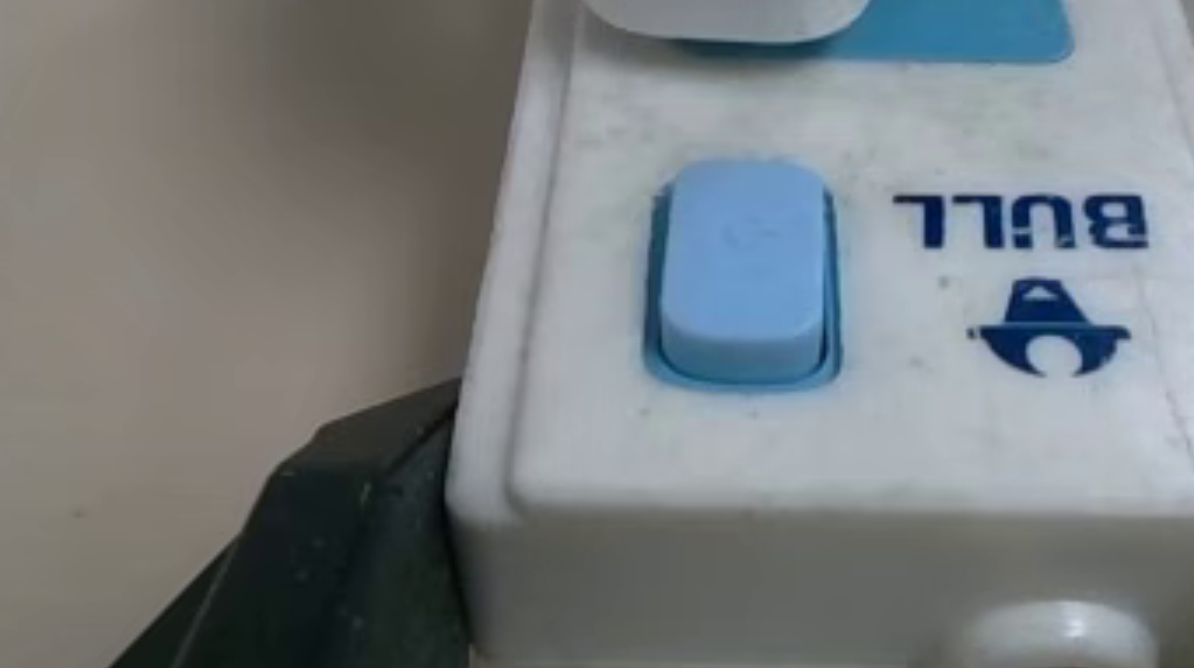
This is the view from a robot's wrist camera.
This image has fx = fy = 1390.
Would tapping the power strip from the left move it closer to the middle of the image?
no

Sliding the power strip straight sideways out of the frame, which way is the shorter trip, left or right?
right

